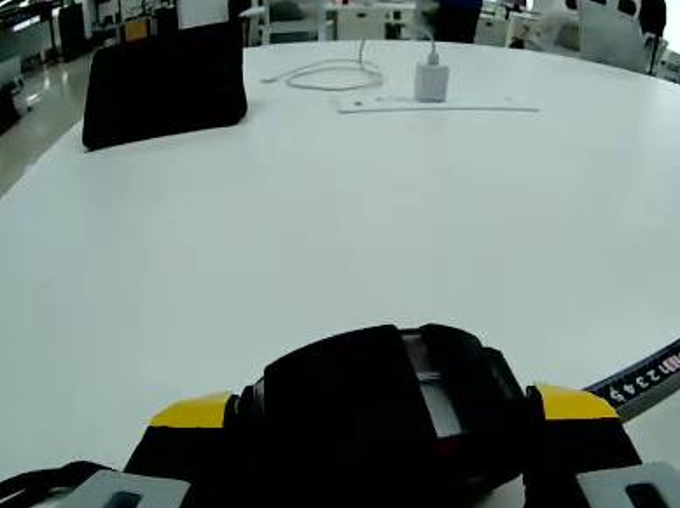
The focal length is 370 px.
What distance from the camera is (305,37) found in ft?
8.266

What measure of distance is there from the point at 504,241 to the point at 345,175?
5.72 inches

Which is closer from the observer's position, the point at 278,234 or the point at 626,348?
the point at 626,348

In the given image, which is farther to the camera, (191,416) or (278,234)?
(278,234)

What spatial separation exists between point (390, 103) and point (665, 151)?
0.411 meters

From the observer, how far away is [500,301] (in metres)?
0.199

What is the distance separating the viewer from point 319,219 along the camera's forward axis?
0.876ft

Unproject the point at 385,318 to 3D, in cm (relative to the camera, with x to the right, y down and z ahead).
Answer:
(2.4, 3.5, 19.6)

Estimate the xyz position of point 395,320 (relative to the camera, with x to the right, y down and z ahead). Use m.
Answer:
(0.029, 0.036, 0.195)

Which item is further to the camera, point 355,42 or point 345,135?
point 355,42

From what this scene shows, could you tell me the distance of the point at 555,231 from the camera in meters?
0.243

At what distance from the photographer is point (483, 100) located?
1.573 ft

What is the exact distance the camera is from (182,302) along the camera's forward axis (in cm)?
21.0

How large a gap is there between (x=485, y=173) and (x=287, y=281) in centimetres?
20.4

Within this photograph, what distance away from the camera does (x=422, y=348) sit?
8.6cm

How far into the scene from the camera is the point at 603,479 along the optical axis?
0.050 m

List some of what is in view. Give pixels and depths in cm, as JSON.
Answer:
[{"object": "tape measure case", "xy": [385, 444], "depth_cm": 6.9}]

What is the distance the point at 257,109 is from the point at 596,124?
486 millimetres
